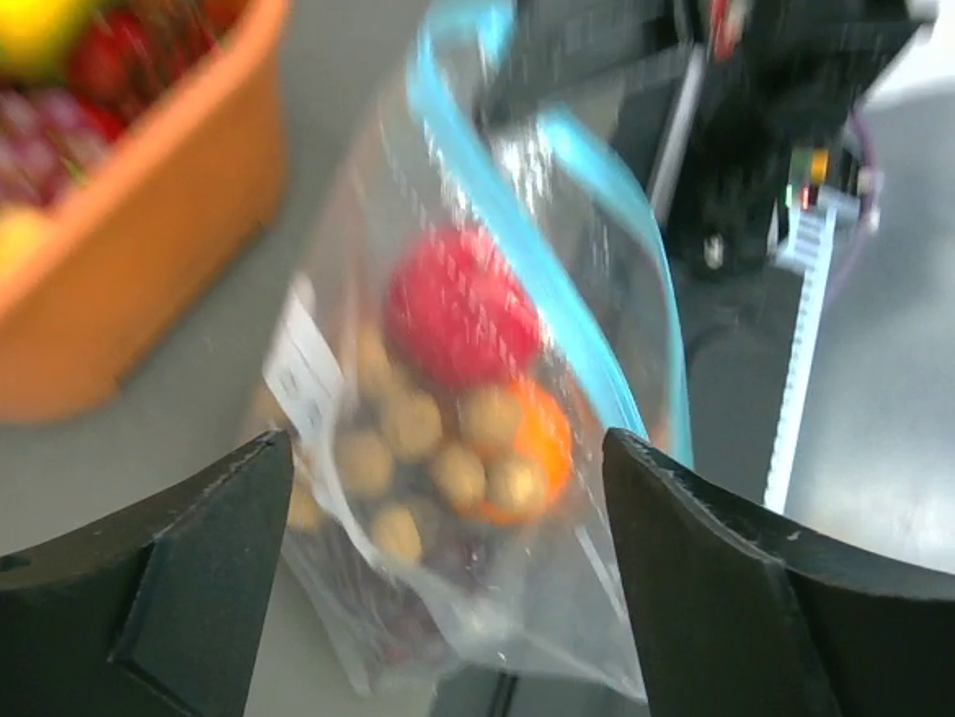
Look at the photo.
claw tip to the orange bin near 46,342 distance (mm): 196
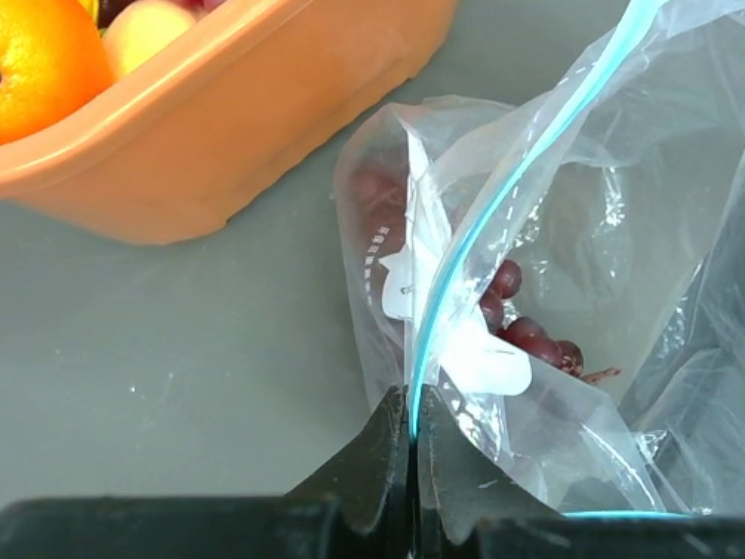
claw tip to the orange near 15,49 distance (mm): 160
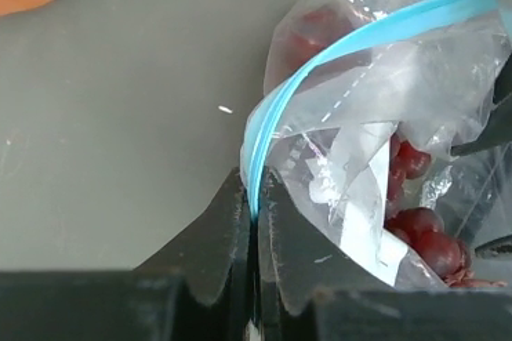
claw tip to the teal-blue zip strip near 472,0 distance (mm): 72
